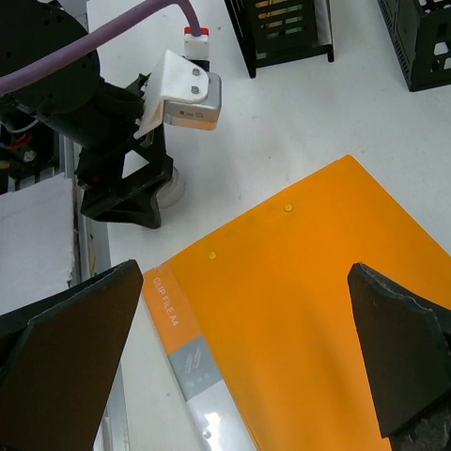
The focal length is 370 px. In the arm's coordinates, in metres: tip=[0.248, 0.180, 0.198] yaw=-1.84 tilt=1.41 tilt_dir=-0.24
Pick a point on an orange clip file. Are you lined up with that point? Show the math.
Orange clip file: at (270, 362)
Spot straight below the gripper: (296, 356)
Offset right in the picture: about -0.022 m
Offset up in the picture: about -0.003 m
Picture right, in the arm's axes = (cos(yaw), sin(yaw)) = (cos(-1.84), sin(-1.84)) = (-0.266, -0.964)
Picture up, in the arm's axes = (-sin(yaw), cos(yaw)) = (0.964, -0.266)
Move = offset right * picture right + offset up * picture up = -0.022 * (-0.266, -0.964) + (-0.003) * (0.964, -0.266) = (0.003, 0.022) m
Goal = tip + move = (0.248, 0.180) + (0.003, 0.022) = (0.251, 0.202) m
Length of the move = sqrt(0.003^2 + 0.022^2) = 0.022 m
Lined up (within 0.02 m)? 0.022 >= 0.02, so no
